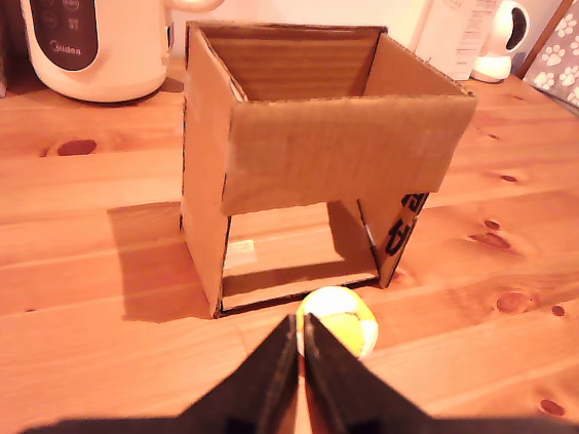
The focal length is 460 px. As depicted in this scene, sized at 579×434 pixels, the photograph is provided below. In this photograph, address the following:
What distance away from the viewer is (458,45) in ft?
2.383

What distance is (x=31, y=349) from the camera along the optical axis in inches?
11.70

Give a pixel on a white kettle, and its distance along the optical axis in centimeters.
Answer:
(88,32), 46.6 centimeters

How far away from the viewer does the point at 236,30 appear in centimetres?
31.6

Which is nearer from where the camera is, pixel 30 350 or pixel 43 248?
pixel 30 350

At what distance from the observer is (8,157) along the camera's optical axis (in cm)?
43.7

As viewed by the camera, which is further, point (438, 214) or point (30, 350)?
point (438, 214)

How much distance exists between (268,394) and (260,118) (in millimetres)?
174

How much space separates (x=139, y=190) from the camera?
43.4 centimetres

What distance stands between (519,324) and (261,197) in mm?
259

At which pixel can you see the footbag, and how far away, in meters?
[342,322], 0.307 meters

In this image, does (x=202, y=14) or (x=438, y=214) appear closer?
(x=438, y=214)

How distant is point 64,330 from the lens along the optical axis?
0.311 meters

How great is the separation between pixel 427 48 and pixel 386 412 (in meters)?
0.800

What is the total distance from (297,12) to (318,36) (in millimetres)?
389

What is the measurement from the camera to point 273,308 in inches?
14.02

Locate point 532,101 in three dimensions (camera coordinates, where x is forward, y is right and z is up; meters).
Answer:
(0.761, 0.391, 0.187)

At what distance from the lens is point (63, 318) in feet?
1.044

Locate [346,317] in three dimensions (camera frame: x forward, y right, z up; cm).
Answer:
(31.0, 3.8, -6.7)
